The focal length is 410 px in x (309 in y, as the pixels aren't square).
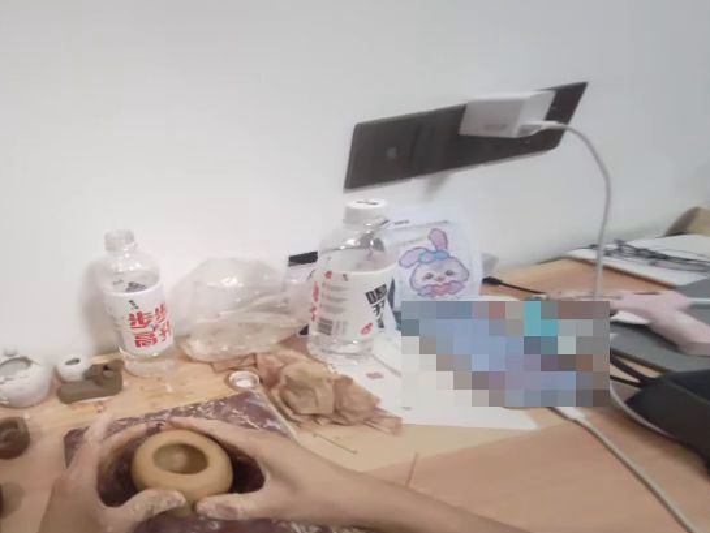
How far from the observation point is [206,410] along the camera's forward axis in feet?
1.24

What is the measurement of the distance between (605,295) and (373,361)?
267 mm

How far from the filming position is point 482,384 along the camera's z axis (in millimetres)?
547

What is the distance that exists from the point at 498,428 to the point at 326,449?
14.0 cm

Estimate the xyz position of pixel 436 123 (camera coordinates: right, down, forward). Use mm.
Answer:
(68, -192, 549)

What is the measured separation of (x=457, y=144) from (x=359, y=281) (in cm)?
26.3

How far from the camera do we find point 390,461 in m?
0.38

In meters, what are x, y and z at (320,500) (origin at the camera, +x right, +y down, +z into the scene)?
(-0.014, 0.191, 0.270)

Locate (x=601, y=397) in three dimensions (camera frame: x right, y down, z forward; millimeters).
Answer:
(184, 152, 502)

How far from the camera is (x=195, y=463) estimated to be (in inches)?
11.98

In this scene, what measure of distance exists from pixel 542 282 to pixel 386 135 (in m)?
0.34

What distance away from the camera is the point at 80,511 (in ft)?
0.65

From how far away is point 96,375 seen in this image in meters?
0.36

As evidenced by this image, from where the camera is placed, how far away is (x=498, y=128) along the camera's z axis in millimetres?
538

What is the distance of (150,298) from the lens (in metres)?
0.37

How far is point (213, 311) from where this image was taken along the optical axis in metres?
0.50
